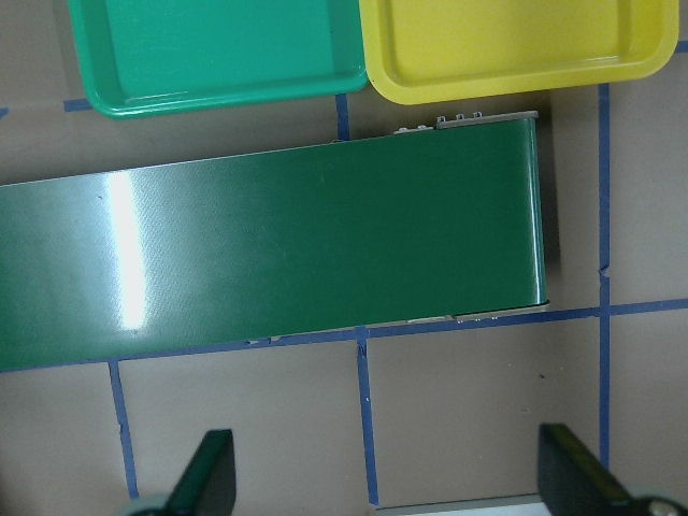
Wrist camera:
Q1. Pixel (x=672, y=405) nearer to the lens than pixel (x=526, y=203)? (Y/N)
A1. N.

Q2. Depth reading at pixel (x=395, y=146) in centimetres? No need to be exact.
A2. Approximately 39cm.

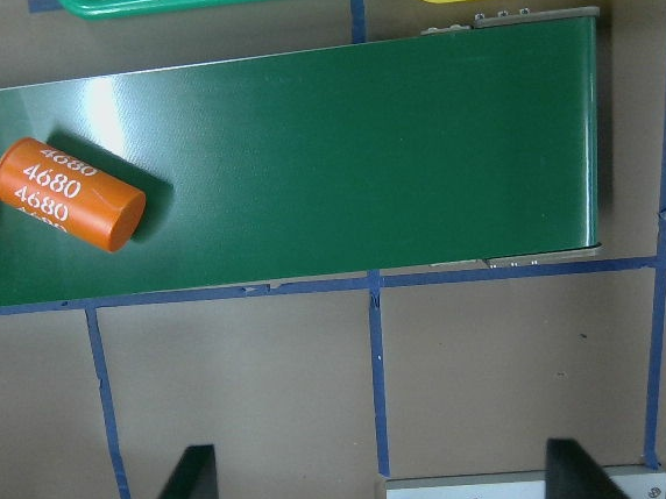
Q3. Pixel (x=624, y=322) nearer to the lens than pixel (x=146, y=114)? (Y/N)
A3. N.

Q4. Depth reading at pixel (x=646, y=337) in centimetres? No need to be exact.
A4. Approximately 46cm.

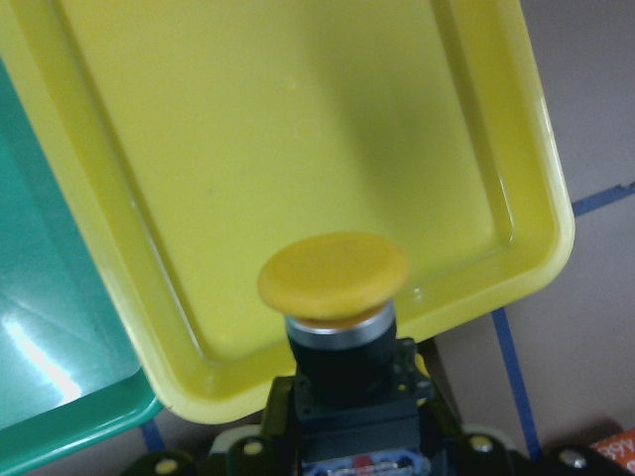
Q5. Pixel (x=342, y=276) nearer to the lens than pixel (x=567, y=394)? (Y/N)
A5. Y.

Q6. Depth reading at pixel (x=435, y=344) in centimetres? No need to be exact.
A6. Approximately 31cm.

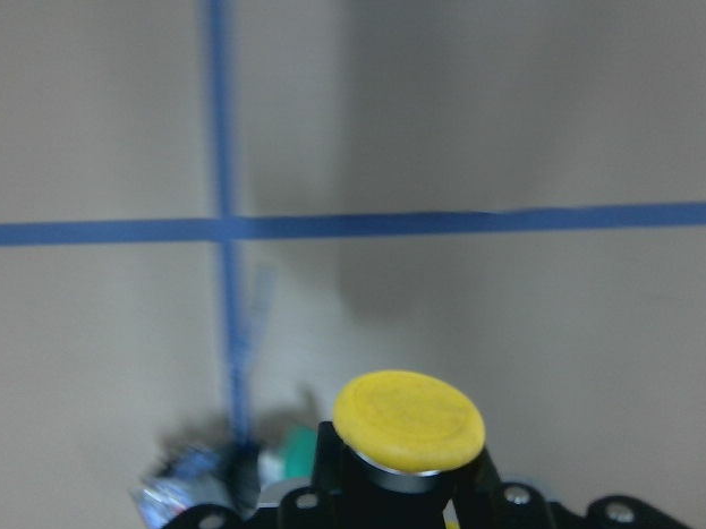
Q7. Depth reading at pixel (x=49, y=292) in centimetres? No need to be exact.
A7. Approximately 23cm.

